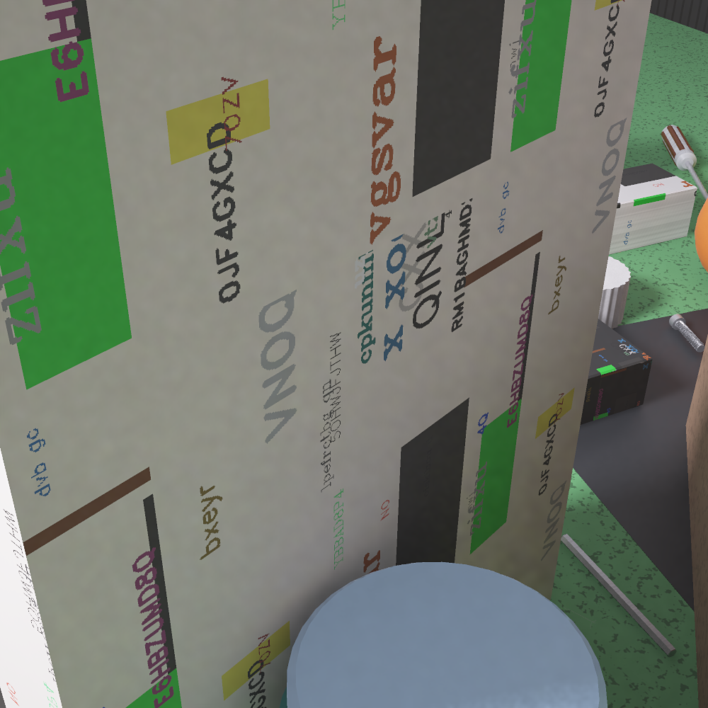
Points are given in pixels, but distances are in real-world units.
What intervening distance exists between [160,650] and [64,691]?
2.3 centimetres

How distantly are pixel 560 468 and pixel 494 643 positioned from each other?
121 millimetres

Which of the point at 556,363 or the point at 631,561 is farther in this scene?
the point at 631,561

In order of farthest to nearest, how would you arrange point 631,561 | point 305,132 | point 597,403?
1. point 597,403
2. point 631,561
3. point 305,132

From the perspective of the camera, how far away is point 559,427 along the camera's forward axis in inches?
12.57

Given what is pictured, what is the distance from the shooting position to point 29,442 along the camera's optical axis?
15.3cm

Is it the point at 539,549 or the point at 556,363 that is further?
the point at 539,549

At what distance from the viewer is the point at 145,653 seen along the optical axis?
7.72 inches

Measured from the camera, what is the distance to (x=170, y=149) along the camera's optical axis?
153 mm

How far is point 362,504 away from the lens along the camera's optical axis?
240mm

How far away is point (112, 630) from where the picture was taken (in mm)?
186

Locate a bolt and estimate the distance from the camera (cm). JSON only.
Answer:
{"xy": [686, 332], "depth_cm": 53.3}

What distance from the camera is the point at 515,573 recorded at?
0.338m

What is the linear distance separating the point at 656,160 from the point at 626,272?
9.72 inches

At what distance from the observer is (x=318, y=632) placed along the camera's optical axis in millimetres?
224

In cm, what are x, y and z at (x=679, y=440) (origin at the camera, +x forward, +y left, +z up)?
(46.2, -15.3, -4.1)

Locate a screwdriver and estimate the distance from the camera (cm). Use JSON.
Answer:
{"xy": [682, 153], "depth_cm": 72.7}

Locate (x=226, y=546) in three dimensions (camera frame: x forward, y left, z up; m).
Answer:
(0.203, 0.026, -0.040)

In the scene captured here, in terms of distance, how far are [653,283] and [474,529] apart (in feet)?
1.111
